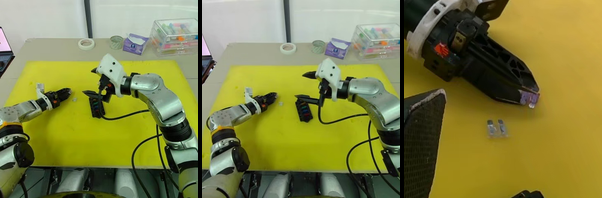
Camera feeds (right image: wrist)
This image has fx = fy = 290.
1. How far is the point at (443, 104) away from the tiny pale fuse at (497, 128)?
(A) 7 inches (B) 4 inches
A
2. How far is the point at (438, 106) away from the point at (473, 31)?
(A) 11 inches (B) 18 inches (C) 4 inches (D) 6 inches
D
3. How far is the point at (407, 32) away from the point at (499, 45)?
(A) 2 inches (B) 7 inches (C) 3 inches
C
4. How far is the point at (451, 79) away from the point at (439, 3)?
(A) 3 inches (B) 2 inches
A
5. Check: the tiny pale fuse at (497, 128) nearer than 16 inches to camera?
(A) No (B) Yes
B
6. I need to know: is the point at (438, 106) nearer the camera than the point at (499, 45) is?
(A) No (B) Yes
B
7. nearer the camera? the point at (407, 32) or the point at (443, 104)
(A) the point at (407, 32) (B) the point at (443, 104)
B
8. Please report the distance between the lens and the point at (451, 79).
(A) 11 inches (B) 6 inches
A
